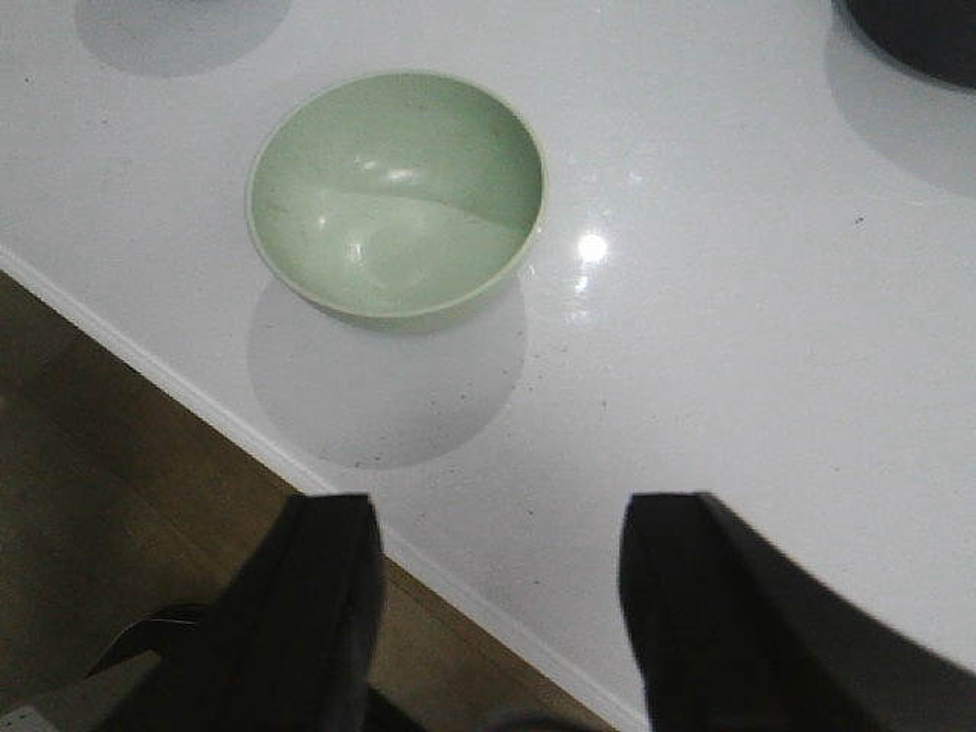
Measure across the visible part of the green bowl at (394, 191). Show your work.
Real size: about 12.7 cm
Edges: (249, 198), (542, 198)
Size in pixels = 542 - 249 = 293 px
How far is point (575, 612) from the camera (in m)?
0.313
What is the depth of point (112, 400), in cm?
115.0
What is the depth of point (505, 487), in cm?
33.5
